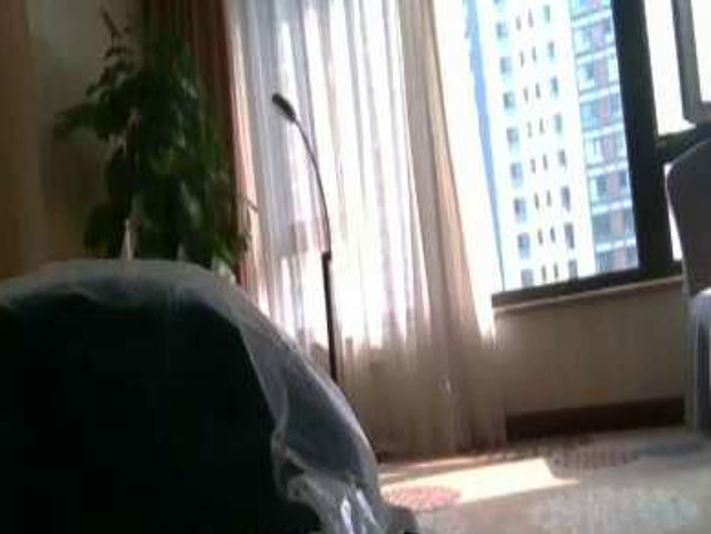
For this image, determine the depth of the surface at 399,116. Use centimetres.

about 302 cm

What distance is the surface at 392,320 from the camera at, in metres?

about 2.97 m

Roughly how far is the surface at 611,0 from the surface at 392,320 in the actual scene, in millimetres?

about 1523 mm

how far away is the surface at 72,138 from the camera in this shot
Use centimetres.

about 275 cm

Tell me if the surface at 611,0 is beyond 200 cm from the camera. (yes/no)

yes

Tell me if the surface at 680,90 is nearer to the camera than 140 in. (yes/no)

yes

